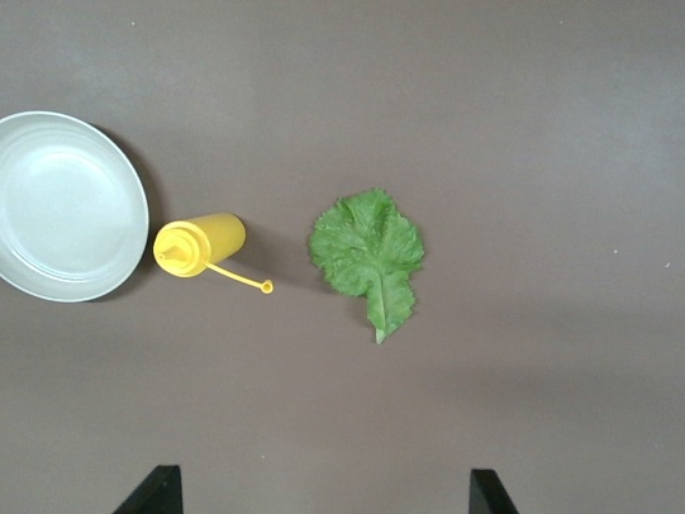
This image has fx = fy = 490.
Prompt: Tell me the width of the lettuce leaf in the real world. I need it in inches. Tell me briefly.
Response: Maybe 5.6 in.

